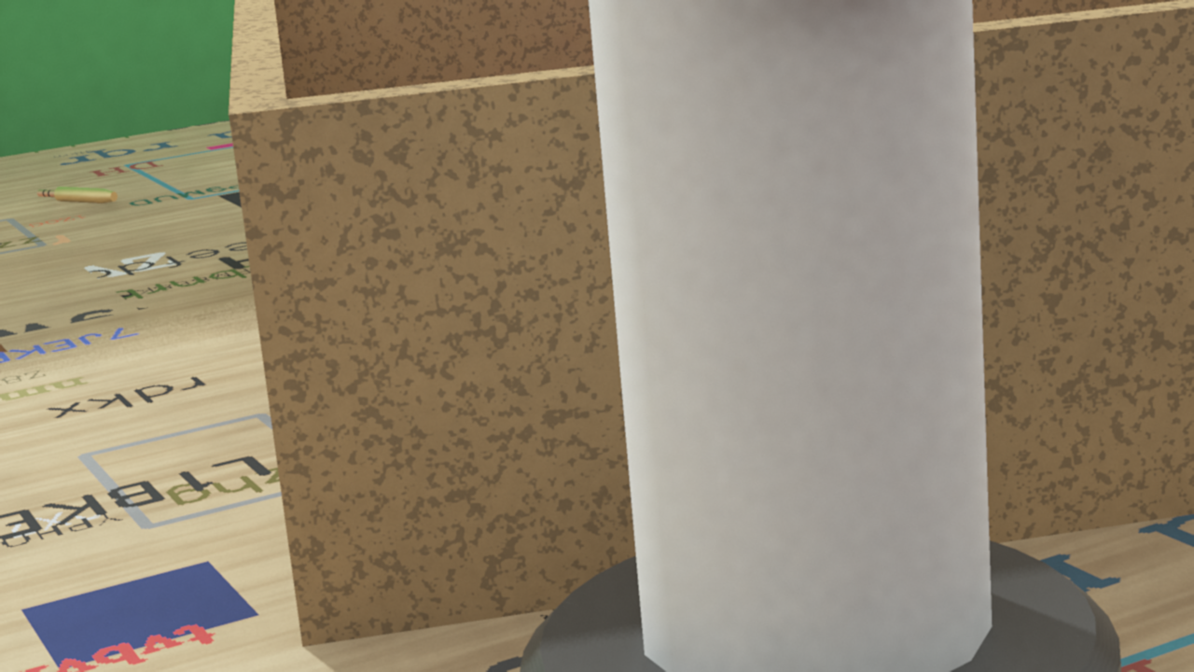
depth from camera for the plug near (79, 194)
94.6 centimetres
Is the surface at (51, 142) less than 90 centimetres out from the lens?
no
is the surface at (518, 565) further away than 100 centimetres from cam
no
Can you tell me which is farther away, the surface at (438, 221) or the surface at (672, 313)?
the surface at (438, 221)
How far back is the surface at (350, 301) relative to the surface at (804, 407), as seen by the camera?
11.7 centimetres
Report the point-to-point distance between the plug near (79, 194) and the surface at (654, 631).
67.2 centimetres
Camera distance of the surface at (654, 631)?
33.6 centimetres
